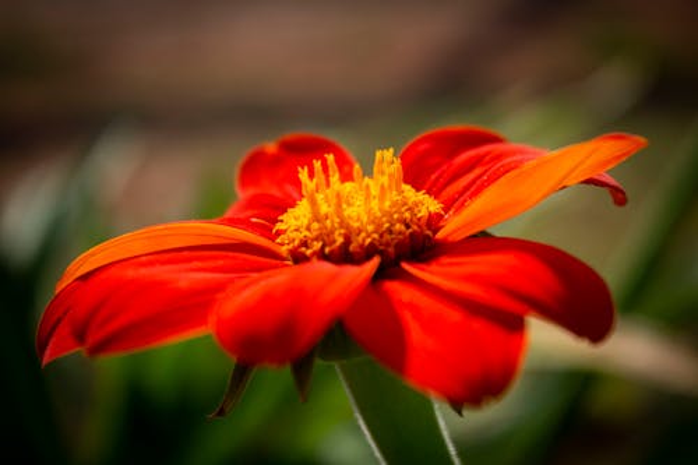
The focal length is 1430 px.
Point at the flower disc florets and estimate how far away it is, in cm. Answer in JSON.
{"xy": [358, 215], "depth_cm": 17.0}
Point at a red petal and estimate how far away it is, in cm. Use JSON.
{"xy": [143, 302], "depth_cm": 15.4}
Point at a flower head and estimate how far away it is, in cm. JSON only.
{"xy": [355, 261], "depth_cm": 16.8}
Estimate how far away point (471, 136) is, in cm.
19.7
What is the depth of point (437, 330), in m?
0.146
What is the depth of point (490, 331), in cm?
14.6
